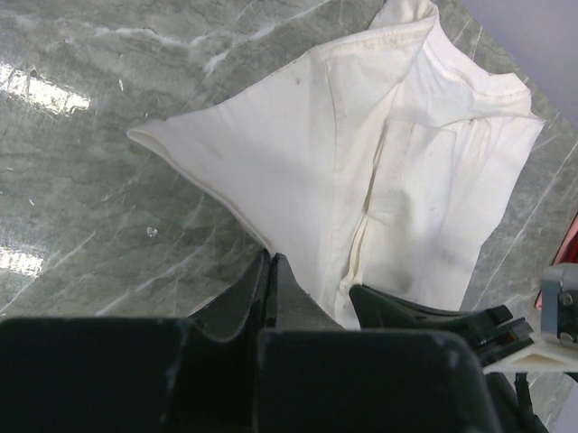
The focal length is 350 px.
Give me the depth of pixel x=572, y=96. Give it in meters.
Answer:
0.382 m
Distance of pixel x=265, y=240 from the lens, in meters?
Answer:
0.261 m
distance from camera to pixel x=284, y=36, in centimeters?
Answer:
24.5 cm
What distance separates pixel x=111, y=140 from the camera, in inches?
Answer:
8.4 in
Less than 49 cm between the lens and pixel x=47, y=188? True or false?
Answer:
True
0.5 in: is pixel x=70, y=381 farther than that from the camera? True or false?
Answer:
True
